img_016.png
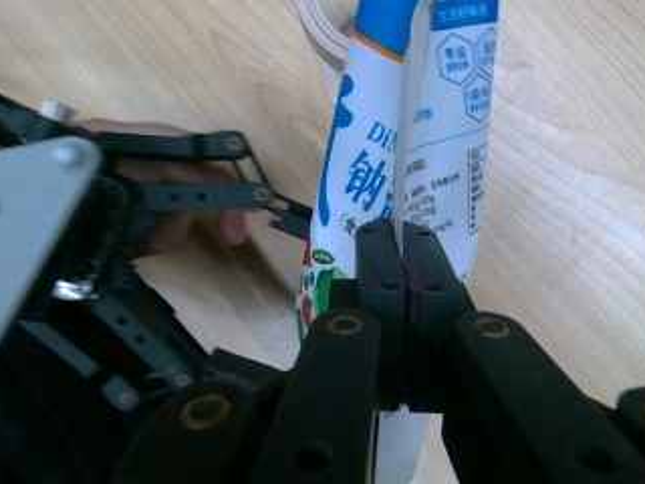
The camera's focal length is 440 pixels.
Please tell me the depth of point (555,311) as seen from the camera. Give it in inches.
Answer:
10.0
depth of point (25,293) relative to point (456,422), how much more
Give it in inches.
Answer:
1.8
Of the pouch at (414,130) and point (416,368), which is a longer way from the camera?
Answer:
pouch at (414,130)
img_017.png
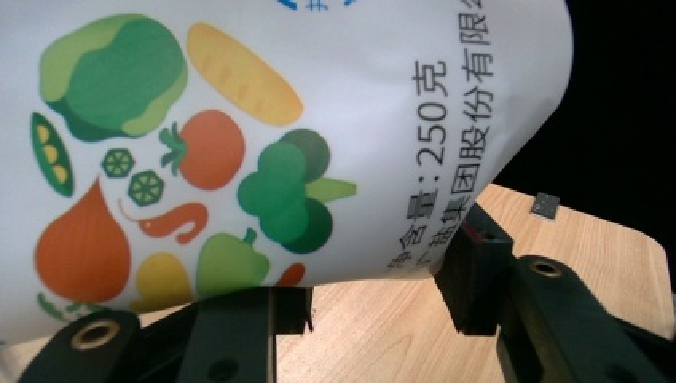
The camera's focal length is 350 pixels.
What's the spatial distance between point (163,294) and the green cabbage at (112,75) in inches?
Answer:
1.5
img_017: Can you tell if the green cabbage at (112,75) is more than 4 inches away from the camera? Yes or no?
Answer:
no
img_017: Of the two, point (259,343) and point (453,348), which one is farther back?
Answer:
point (453,348)
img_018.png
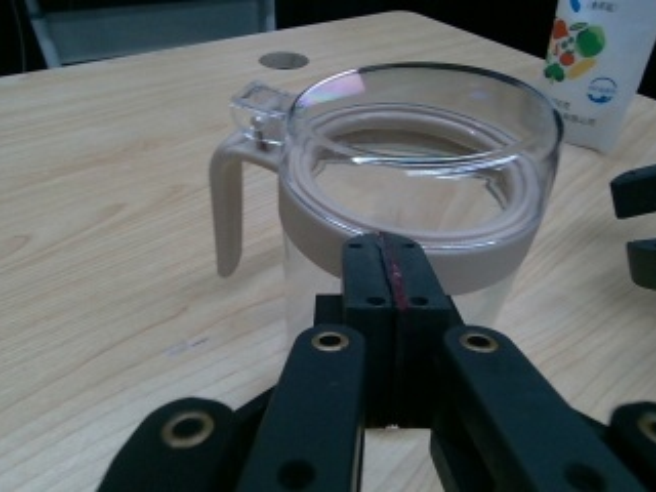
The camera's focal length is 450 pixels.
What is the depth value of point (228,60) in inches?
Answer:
17.1
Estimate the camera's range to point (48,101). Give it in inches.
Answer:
13.9
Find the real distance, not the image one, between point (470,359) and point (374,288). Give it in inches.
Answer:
1.0
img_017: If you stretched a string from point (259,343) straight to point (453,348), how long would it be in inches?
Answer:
7.1
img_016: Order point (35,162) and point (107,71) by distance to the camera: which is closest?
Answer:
point (35,162)
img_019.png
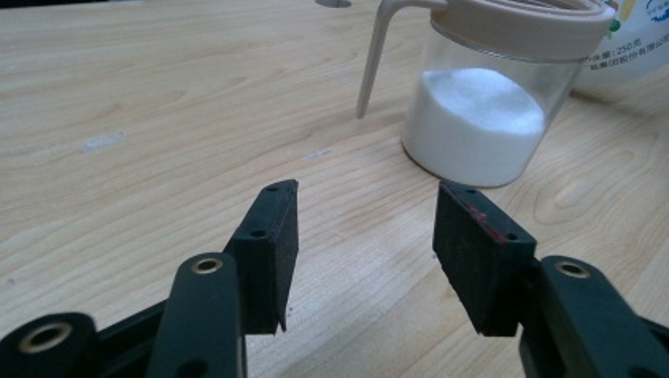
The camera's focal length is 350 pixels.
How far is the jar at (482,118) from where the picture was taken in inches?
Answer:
6.8
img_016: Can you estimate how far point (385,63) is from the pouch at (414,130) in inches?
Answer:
0.9
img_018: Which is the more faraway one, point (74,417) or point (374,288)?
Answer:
point (74,417)
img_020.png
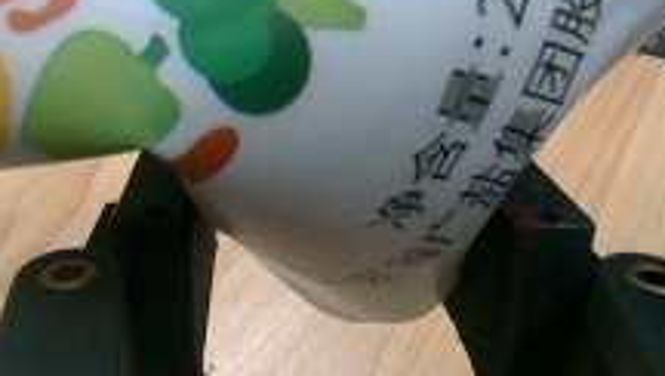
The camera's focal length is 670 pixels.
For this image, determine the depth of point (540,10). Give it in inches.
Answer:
2.5
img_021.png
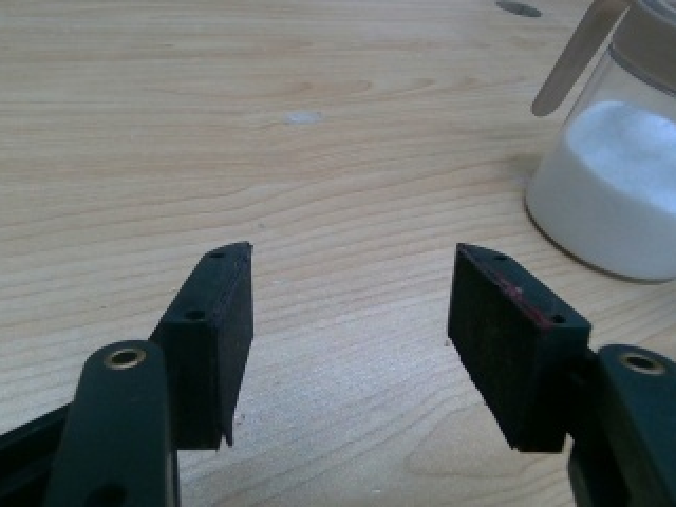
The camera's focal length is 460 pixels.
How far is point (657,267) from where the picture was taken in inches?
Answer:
8.0
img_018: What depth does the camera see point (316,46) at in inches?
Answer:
18.7
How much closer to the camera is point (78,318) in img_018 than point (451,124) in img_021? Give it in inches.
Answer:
3.2
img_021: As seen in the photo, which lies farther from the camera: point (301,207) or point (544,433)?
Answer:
point (301,207)
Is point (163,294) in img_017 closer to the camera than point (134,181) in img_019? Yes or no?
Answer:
yes
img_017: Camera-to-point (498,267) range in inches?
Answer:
2.9
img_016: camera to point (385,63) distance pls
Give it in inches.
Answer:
4.1
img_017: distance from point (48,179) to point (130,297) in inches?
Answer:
0.9
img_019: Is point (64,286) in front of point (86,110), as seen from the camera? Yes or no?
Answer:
yes
